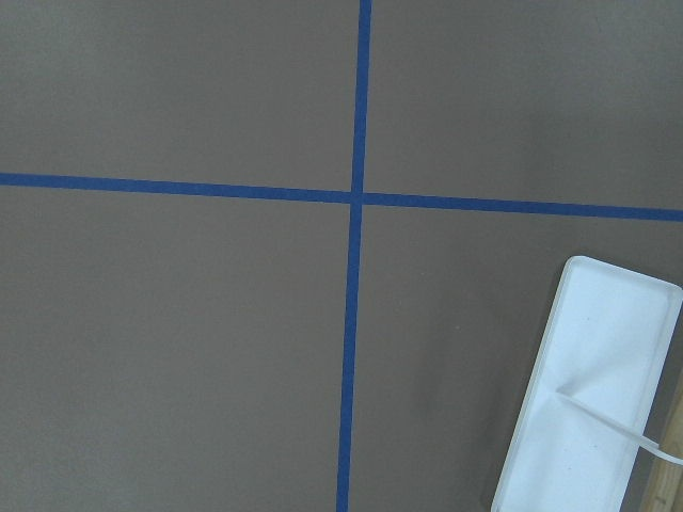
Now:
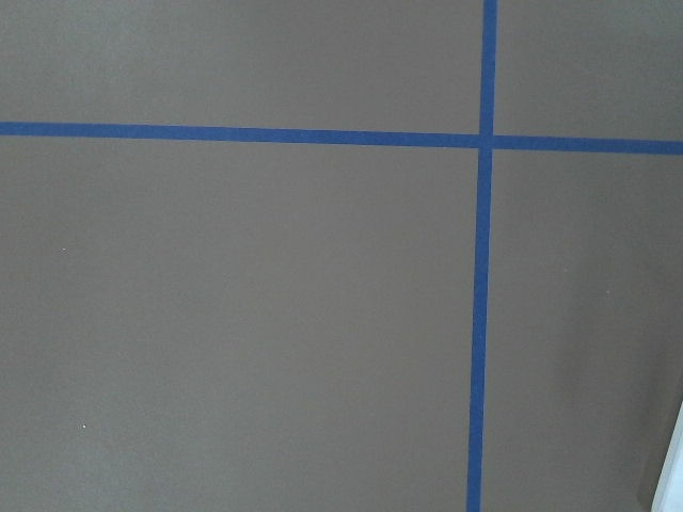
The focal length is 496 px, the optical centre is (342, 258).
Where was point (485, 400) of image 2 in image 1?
[353, 420]
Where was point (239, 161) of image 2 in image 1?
[138, 210]
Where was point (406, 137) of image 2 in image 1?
[287, 192]
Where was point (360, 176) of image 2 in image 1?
[247, 225]
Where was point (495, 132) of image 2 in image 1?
[365, 190]
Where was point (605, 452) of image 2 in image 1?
[454, 463]
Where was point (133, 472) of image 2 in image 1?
[39, 487]
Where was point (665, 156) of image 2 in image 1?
[507, 213]
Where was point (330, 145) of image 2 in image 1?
[220, 197]
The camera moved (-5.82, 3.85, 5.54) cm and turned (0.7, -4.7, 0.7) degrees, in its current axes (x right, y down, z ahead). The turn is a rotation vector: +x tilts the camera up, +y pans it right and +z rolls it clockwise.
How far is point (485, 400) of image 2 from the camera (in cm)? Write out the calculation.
Match in image 1: (353, 420)
Lens distortion: small
With the camera's turn undone = (353, 420) rotated by (-0.7, 4.7, -0.7) degrees = (396, 427)
Parallax in x = 396 - 485 = -89 px
Pixels from centre = 396 - 342 = 54 px
Depth = (focal length × move right - pixels from centre × move ahead) / parallax = (496 × (-5.82) - 54 × 5.54) / (-89) = (-2886.72 - 299.16) / (-89) = -3185.88 / (-89) = 35.8 cm
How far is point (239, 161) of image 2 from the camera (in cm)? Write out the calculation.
Match in image 1: (138, 210)
Lens distortion: small
With the camera's turn undone = (138, 210) rotated by (-0.7, 4.7, -0.7) degrees = (184, 220)
Parallax in y = 220 - 161 = 59 px
Pixels from centre = 220 - 258 = -38 px
Depth = (focal length × move down - pixels from centre × move ahead) / parallax = (496 × 3.85 - (-38) × 5.54) / 59 = (1909.6 - (-210.52)) / 59 = 2120.12 / 59 = 35.9 cm
